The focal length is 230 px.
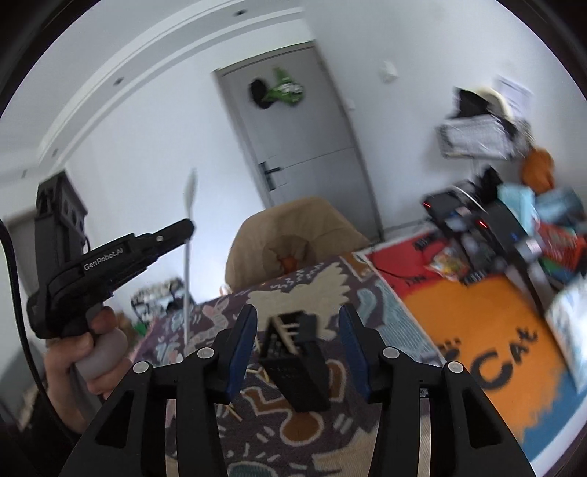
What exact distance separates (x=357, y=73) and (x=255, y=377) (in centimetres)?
151.0

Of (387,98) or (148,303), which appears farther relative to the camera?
(148,303)

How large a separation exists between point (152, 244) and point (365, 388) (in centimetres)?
18.0

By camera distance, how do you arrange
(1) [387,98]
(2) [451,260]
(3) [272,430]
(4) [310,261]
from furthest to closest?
(1) [387,98] > (4) [310,261] > (2) [451,260] > (3) [272,430]

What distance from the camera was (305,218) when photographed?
0.78 meters

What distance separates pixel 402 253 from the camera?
0.53 meters

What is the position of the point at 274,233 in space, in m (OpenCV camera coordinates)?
(-0.083, -0.071, 0.832)

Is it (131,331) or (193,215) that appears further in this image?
(131,331)

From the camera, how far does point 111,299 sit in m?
2.02

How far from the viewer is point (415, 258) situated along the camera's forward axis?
48.9 cm

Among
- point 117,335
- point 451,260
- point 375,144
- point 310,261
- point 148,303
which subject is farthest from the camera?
point 148,303

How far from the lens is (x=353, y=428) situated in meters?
0.20

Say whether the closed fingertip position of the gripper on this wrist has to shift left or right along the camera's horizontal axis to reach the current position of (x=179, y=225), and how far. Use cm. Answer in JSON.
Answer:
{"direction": "left", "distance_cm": 11.1}

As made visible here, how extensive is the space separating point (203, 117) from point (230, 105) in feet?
0.77

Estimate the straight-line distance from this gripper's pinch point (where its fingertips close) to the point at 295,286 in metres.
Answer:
0.44

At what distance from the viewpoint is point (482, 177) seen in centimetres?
39.0

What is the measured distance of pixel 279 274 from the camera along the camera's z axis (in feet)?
2.72

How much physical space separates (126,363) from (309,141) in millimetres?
1760

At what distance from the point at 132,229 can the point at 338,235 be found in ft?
6.58

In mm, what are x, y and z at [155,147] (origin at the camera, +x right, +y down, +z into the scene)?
(-1216, -901, 1503)

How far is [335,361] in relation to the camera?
1.022 ft

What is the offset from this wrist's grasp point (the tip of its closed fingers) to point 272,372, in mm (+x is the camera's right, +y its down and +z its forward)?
(-27, 88, 83)

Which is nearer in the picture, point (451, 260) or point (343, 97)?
point (451, 260)

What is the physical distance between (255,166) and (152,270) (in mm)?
1416

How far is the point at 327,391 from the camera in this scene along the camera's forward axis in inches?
10.05

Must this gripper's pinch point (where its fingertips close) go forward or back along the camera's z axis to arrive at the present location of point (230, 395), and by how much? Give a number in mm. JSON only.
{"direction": "back", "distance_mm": 67}

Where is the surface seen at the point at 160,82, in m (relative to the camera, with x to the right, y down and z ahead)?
(-1.198, -1.499, 1.276)
